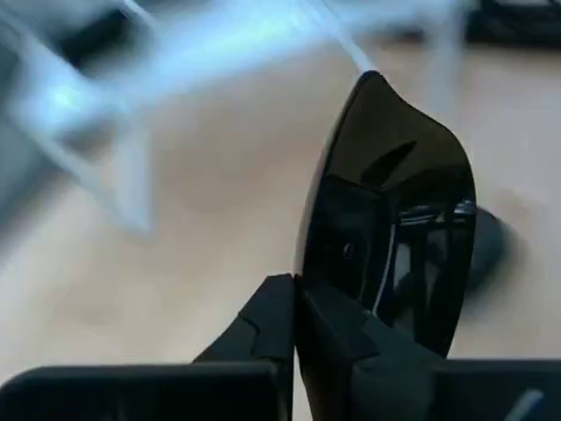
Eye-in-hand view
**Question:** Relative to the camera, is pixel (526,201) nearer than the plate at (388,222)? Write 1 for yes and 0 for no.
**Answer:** 0

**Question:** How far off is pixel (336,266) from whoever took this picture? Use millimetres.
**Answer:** 112 mm.

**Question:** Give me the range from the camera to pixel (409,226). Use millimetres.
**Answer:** 130 mm.

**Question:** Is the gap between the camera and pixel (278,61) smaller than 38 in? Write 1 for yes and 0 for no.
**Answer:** 1

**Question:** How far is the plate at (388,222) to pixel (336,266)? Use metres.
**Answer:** 0.026 m.

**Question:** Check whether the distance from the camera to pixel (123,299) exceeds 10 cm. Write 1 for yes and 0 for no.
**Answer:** 1

